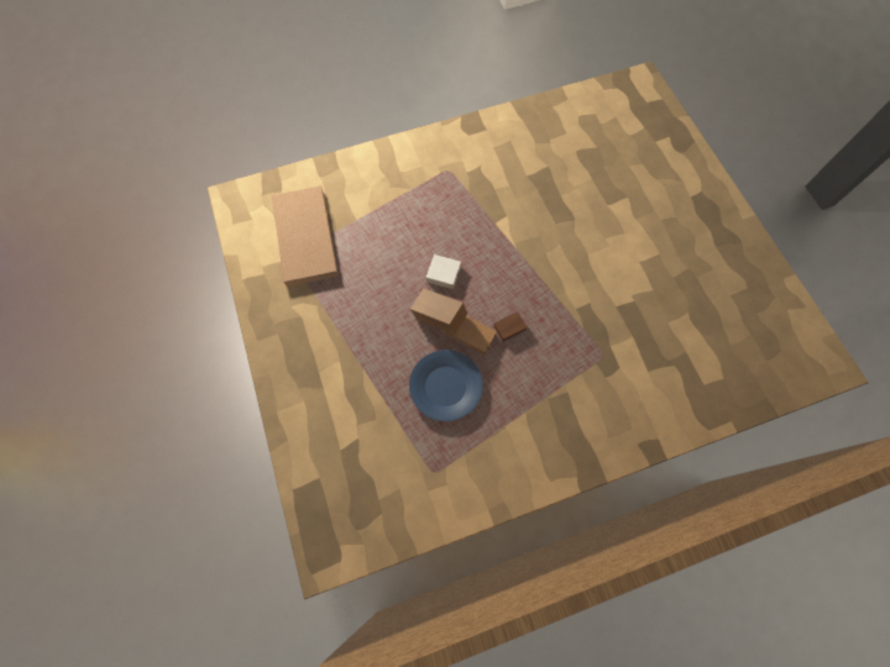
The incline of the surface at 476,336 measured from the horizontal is 0 deg.
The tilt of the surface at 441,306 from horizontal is 18 deg.
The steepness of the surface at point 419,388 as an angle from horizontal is 23 deg.
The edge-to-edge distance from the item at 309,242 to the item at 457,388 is 10.7 inches.
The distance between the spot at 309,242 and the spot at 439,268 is 11.5 inches.
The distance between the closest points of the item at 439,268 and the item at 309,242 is 7.6 inches.
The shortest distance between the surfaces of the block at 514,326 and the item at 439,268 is 4.8 inches.
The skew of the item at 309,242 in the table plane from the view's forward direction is 12 deg.
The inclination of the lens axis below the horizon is 68 deg.
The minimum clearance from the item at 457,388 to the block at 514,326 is 3.1 inches.
